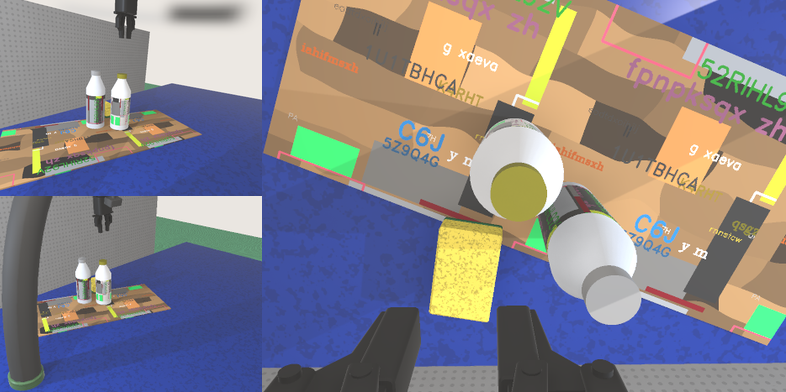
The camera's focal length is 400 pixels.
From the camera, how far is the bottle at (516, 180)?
Depth: 8 inches.

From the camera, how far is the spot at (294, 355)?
Depth: 17 inches.

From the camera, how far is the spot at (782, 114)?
Depth: 15 inches.

